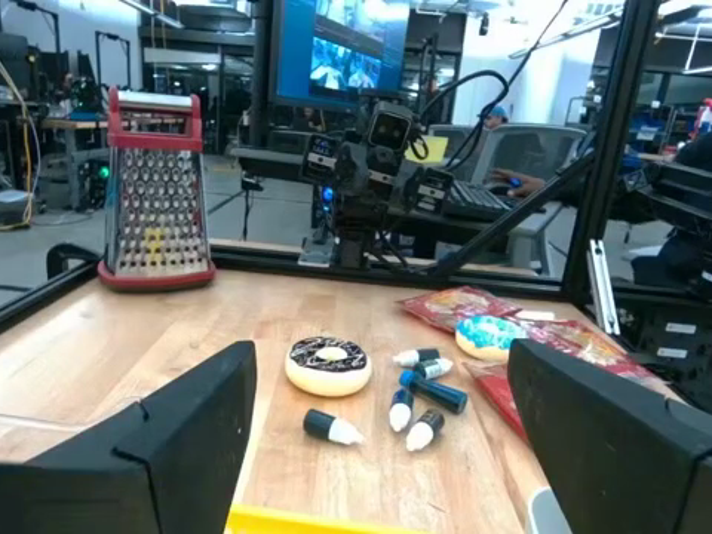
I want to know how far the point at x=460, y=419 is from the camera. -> 0.432 m
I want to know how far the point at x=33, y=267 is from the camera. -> 2.986 m
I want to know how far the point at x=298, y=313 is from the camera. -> 0.621 m
